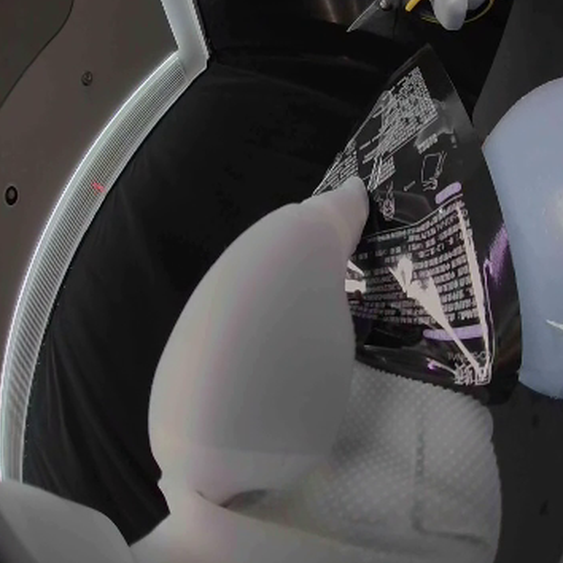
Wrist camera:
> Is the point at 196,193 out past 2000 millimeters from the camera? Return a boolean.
False
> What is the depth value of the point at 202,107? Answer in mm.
About 1075 millimeters.
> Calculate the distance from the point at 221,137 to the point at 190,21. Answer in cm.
About 78.5 centimeters.
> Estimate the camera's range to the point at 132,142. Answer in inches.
About 40.2 inches.
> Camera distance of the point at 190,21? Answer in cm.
About 89.7 centimeters.
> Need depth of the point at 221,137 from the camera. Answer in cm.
About 96.3 centimeters.
